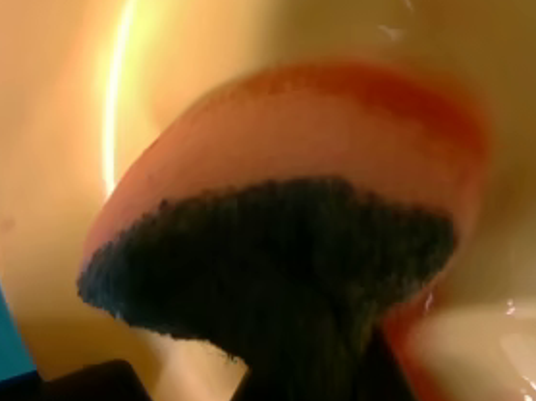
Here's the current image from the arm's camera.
The range from the camera to the sponge is 8 cm.
A gripper closing on the sponge needs an opening of about 5 cm.
